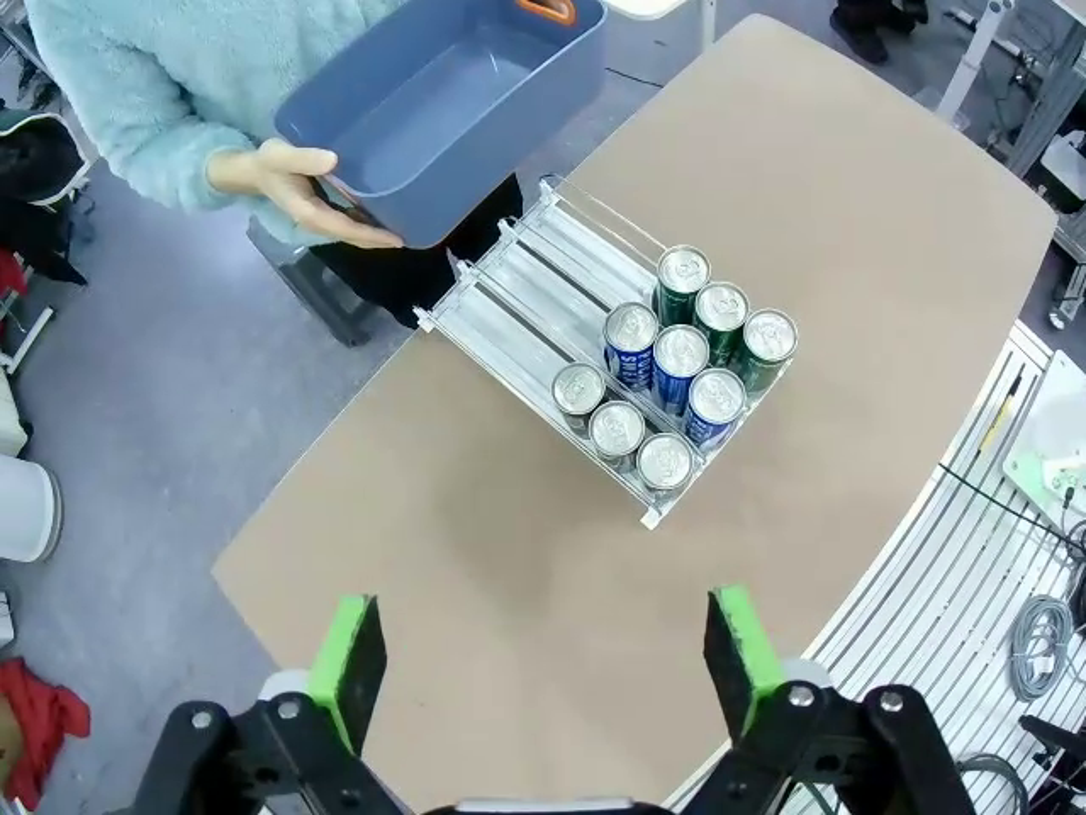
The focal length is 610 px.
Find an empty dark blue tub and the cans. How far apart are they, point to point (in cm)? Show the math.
Empty dark blue tub: at (447, 104), depth ≈ 55.3 cm
Cans: at (672, 384), depth ≈ 56.5 cm
Gap in the image plane ≈ 35.6 cm
Depth gap = 56.5 − 55.3 = 1.2 cm
Total distance = √(gap in the image plane² + depth gap²) = √(35.6² + 1.2²) = 35.6 cm
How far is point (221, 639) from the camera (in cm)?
159.2
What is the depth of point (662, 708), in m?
0.598
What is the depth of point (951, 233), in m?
0.675
